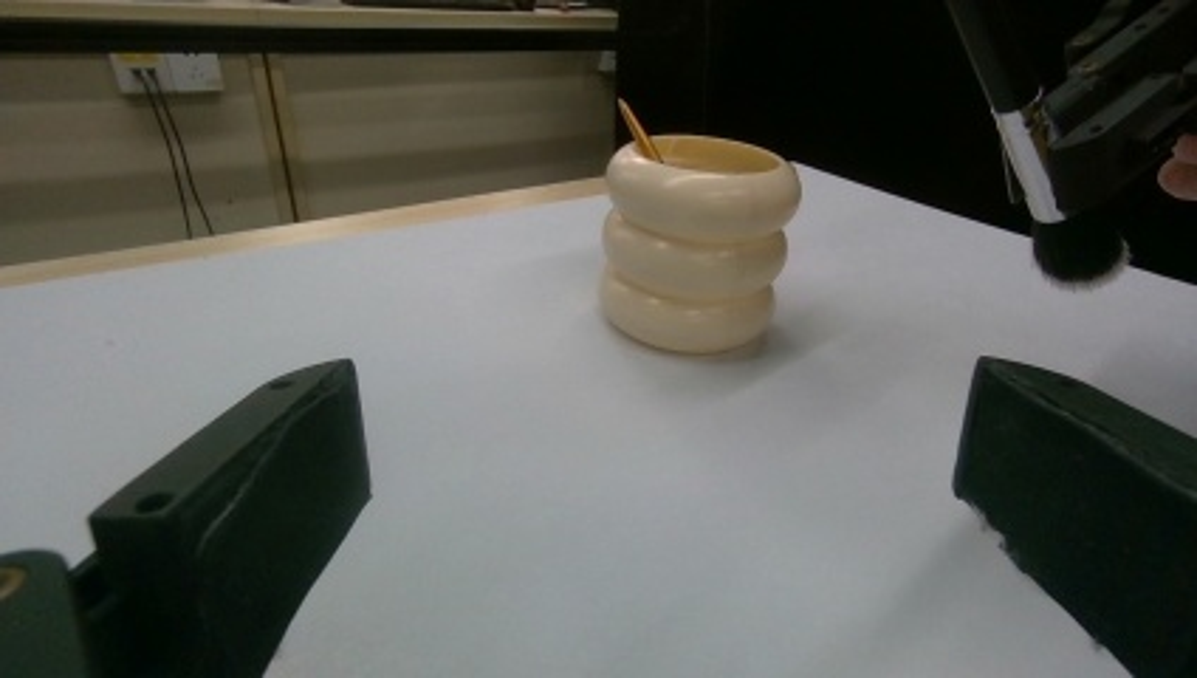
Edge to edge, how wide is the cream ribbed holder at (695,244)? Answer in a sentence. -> Edge to edge, the cream ribbed holder at (695,244) spans 3.8 in.
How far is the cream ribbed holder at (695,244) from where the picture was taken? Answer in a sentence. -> By my estimate, the cream ribbed holder at (695,244) is 12.0 in from the camera.
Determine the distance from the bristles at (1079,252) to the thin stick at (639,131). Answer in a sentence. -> In the real scene, the bristles at (1079,252) and the thin stick at (639,131) are separated by 8.2 in, point to point.
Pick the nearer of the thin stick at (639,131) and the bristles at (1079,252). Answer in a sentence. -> Comparing the thin stick at (639,131) and the bristles at (1079,252), the smaller distance from the camera belongs to the bristles.
